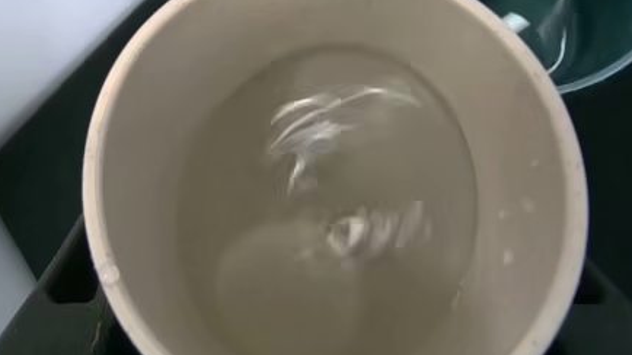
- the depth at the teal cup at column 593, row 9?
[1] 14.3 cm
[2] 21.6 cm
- 2
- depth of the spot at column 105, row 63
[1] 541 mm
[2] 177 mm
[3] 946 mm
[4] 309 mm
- 4
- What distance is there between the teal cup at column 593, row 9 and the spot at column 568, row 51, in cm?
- 1.9 cm
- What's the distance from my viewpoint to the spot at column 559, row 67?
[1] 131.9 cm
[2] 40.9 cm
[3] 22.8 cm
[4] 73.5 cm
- 3
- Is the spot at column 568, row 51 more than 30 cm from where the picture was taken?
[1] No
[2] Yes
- 1
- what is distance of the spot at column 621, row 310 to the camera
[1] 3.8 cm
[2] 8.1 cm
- 2
